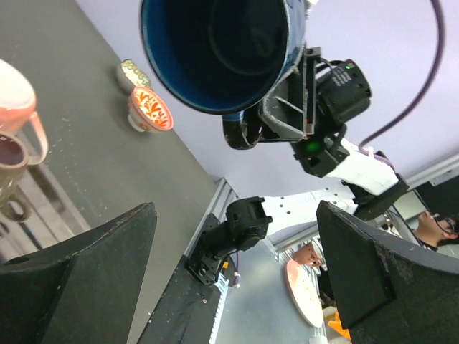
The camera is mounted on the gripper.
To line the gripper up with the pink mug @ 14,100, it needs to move 22.8 centimeters left.
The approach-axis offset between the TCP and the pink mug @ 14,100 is 15.7 centimeters.
